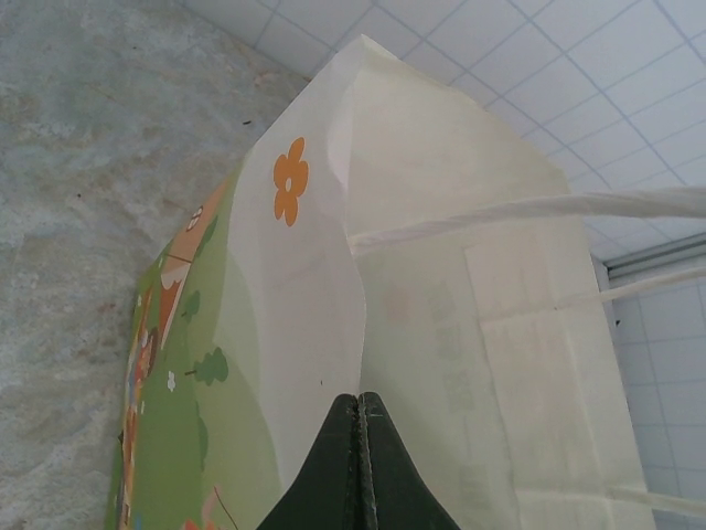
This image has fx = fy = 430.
Operator: in the cam frame, jaws up or down toward the orange flower at (x=290, y=168)
Robot: Move the hand up.
Operator: What up/down adjustment of the end effector, in its own frame, centers it on the bag at (x=260, y=306), in mm?
Robot: It's 5 mm up.
Operator: How far ahead along the tool axis is the bag at (x=260, y=306) from the TCP, in mm?
Robot: The bag at (x=260, y=306): 37 mm.
Operator: How far ahead of your fingertips is the orange flower at (x=290, y=168), counting only the way the gripper faces, in mm?
Robot: 51 mm along the approach axis.
